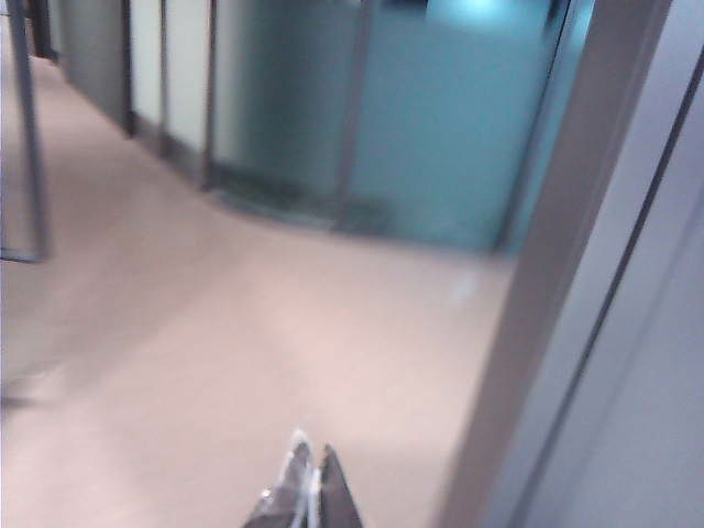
Query: Estimate the distance between the camera and point (x=241, y=331).
Result: 1.82 m
Query: Need depth of point (x=634, y=184) from the camera.
Result: 0.27 m
Query: Tell me the distance from the viewpoint to point (x=658, y=29).
Result: 0.24 m
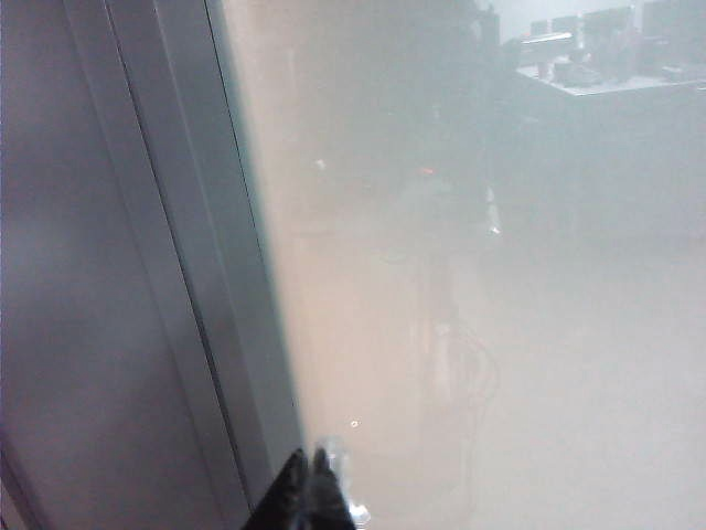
Query: Estimate the distance between the camera and point (x=678, y=499).
Result: 0.37 m
Query: Need depth of point (x=624, y=309) from the camera.
Result: 0.33 m
Query: Tell me the distance from the viewpoint to point (x=147, y=135).
Result: 0.29 m
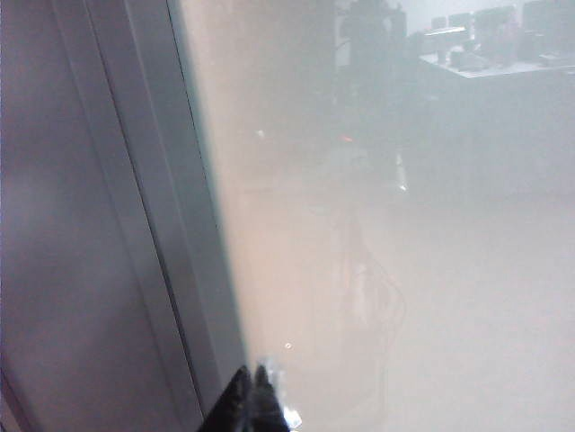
Query: Estimate the distance between the camera and point (x=516, y=358).
Result: 0.36 m
Query: Need depth of point (x=246, y=99) from the camera.
Result: 0.32 m
Query: Tell me the distance from the viewpoint to point (x=21, y=187).
Result: 0.28 m
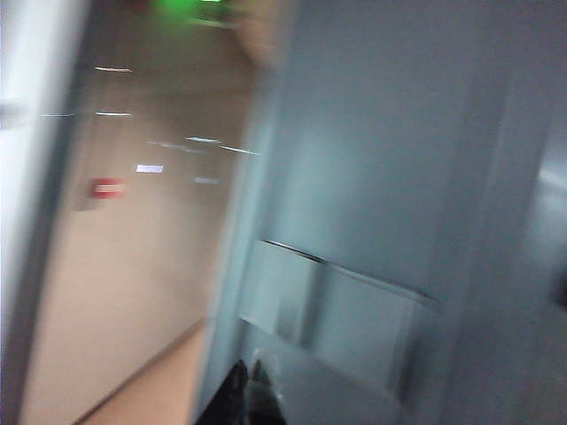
Query: Estimate the distance between the camera and point (x=61, y=346).
Result: 1.50 m
Query: Need depth of point (x=24, y=78) from the camera.
Result: 1.18 m
Query: Tell me the distance from the viewpoint to point (x=187, y=144).
Result: 2.15 m
